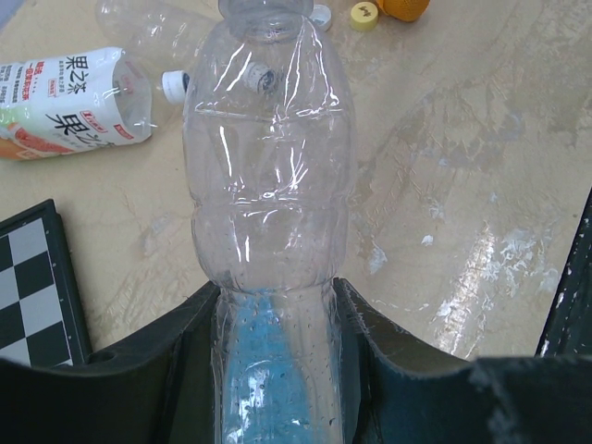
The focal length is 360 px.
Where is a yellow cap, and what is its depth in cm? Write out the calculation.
Position in the image: (366, 22)
Endpoints: (351, 16), (377, 16)
Span in pixels = 377 - 351 = 26 px
Real span ≈ 2.8 cm
Distance = focal length × real span / span in pixels = 360 × 2.8 / 26 = 38.8 cm
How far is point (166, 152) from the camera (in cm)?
37.5
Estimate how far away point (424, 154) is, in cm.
33.7
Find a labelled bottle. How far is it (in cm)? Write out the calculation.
Position in the image: (89, 101)
Endpoints: (84, 53), (99, 147)
Span in pixels = √((99 - 84)² + (147 - 53)²) = 95 px
Real span ≈ 8.7 cm
Distance = focal length × real span / span in pixels = 360 × 8.7 / 95 = 33.0 cm
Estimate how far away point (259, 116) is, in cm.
10.0
